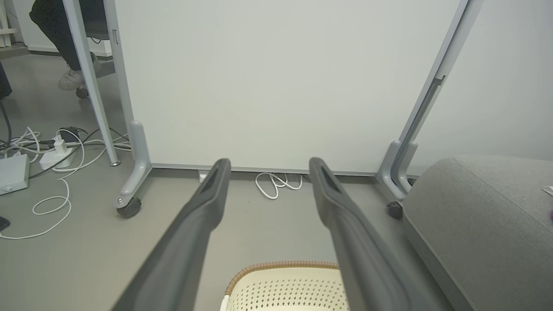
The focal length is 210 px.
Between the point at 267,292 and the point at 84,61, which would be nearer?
the point at 267,292

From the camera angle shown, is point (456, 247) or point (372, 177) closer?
point (456, 247)

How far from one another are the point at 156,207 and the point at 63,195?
1.083ft

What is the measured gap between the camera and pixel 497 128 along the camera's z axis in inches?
33.11

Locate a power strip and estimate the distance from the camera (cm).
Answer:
(52, 156), 81.1 cm

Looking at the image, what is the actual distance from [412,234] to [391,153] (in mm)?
337

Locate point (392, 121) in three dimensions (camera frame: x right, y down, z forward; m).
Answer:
(0.433, -0.101, 0.784)

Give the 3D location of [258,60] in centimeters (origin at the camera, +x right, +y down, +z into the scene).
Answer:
(-5.3, -26.4, 62.8)

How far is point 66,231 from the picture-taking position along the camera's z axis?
1.907 feet

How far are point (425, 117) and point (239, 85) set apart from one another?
27.35 inches

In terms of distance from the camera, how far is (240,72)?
0.641m

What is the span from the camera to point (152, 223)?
2.121 feet

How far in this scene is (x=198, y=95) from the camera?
0.664 meters

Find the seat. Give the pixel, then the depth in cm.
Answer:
(475, 207), 44.9 cm

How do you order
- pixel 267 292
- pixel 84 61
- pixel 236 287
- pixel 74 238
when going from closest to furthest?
pixel 236 287
pixel 267 292
pixel 74 238
pixel 84 61

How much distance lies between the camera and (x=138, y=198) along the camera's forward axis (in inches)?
28.46

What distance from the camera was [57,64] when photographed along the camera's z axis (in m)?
1.939

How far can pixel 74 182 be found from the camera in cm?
74.4

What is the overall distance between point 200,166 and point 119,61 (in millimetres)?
414
